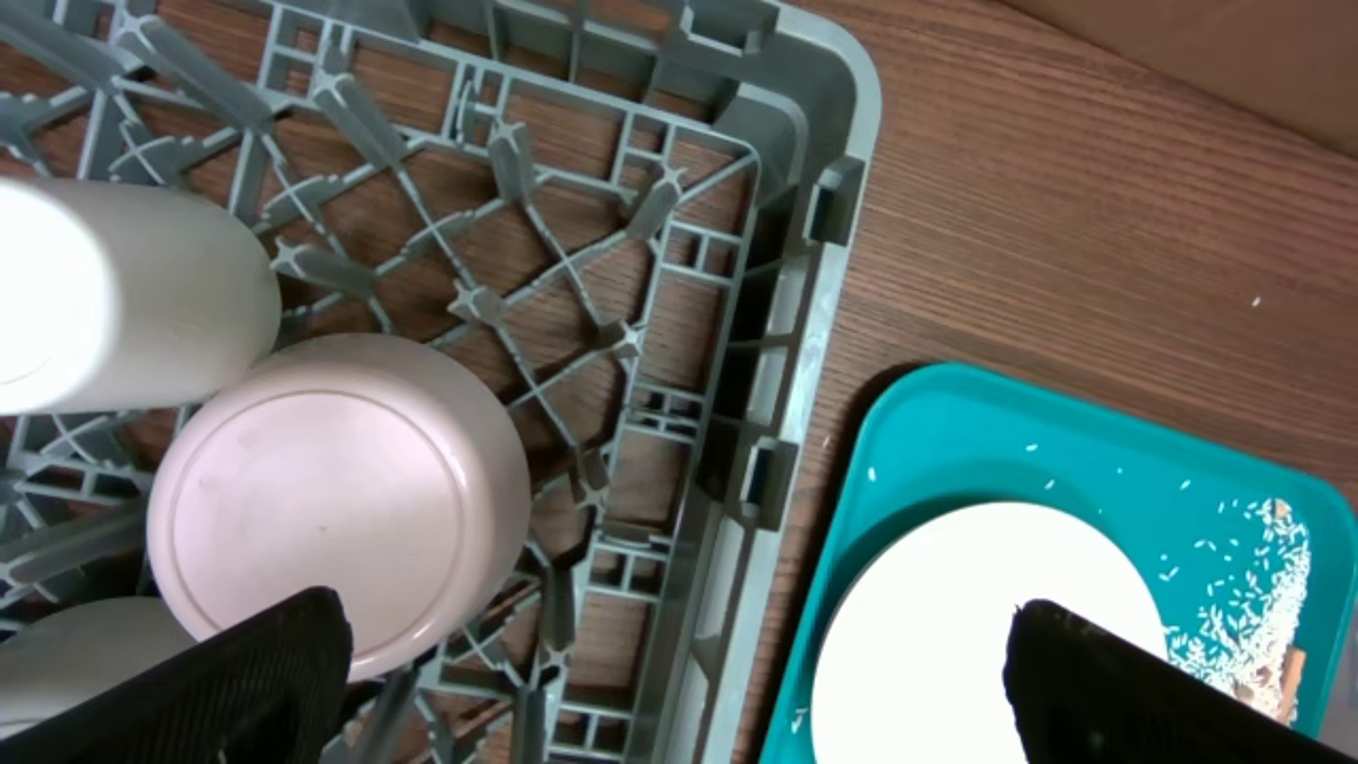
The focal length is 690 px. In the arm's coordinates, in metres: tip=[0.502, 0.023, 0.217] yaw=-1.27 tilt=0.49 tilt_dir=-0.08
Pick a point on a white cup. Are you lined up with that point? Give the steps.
White cup: pixel (138, 285)
Where the gripper would land: (585, 461)
Error right in the picture: about -0.118 m
Error up in the picture: about 0.058 m
Picture right, in the arm's axes = (cos(yaw), sin(yaw)) = (cos(-1.27), sin(-1.27)) = (0.296, -0.955)
Picture up, in the arm's axes = (-sin(yaw), cos(yaw)) = (0.955, 0.296)
Move = error right * picture right + error up * picture up = -0.118 * (0.296, -0.955) + 0.058 * (0.955, 0.296) = (0.020, 0.130) m
Target = tip + move = (0.502, 0.023) + (0.020, 0.130) = (0.522, 0.153) m
Distance to move = sqrt(0.020^2 + 0.130^2) = 0.132 m
Lined up (within 0.02 m)? 0.132 >= 0.02, so no
